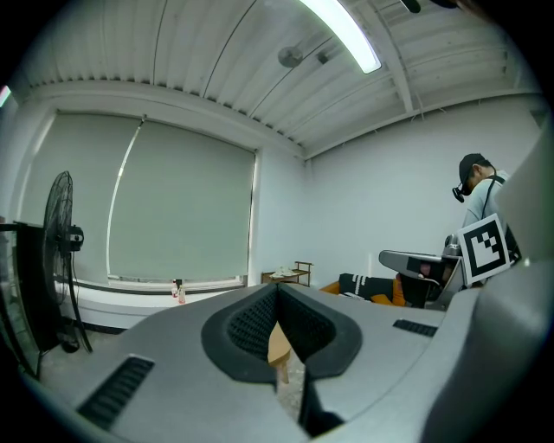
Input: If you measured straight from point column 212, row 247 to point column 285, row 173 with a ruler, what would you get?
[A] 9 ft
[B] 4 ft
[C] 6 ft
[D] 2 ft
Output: [C]
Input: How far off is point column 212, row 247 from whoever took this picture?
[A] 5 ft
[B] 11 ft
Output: [A]
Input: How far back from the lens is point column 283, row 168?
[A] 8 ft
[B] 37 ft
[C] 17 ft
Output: [A]
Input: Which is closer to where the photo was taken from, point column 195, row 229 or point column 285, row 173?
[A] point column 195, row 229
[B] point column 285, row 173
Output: [A]
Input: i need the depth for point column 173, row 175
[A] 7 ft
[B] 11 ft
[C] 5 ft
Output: [C]
